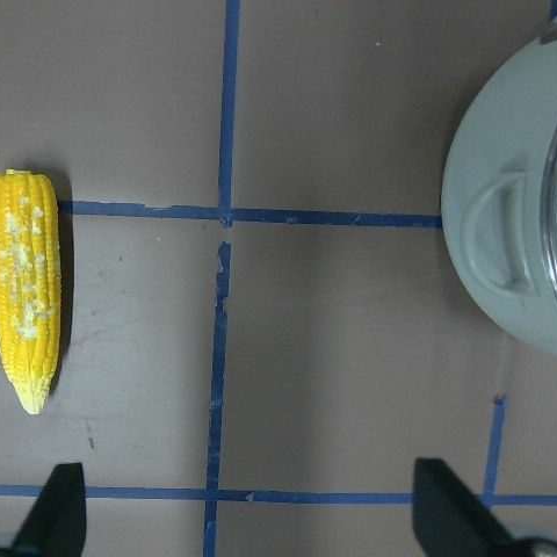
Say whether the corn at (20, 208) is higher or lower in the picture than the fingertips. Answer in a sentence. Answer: The corn at (20, 208) is higher in the picture.
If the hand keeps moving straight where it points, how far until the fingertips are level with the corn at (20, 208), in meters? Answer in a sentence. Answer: Counting only the direction the gripper points, the corn at (20, 208) is ahead of the jaw tips by 0.218m.
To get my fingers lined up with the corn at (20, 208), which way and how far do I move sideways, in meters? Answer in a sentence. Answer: With respect to the gripper tips, the lateral displacement of the corn at (20, 208) is 0.139m left.
